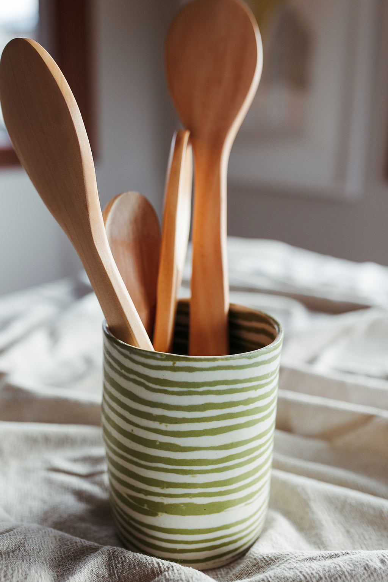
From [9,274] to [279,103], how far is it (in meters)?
1.28

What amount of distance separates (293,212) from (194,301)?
1.95 meters

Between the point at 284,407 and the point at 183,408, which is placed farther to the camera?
the point at 284,407

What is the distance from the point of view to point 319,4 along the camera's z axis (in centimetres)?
188

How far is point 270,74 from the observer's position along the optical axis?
2.05 meters

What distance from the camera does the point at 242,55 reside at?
1.05ft

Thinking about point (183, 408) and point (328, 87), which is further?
point (328, 87)

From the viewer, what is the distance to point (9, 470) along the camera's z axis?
37 cm

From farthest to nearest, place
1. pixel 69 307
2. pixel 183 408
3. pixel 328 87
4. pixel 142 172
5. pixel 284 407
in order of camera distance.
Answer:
1. pixel 142 172
2. pixel 328 87
3. pixel 69 307
4. pixel 284 407
5. pixel 183 408

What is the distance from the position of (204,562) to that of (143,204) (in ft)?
0.69

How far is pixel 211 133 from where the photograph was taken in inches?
12.8

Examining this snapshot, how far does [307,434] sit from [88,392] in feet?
0.72

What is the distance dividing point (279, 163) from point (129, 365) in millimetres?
2011

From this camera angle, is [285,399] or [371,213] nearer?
[285,399]

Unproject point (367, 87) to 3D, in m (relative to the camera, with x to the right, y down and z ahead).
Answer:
(0.66, -0.78, 1.88)

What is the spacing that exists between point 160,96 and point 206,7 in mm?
2169

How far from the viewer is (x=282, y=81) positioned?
204cm

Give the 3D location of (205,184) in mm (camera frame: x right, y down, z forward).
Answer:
(8, -70, 326)

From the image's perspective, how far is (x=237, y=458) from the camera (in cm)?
26

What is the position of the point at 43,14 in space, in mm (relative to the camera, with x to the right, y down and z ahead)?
(-530, -977, 1750)

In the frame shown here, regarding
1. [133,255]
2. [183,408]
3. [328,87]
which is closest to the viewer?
[183,408]

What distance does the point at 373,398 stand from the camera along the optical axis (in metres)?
0.48

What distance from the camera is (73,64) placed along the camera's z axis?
1847 mm
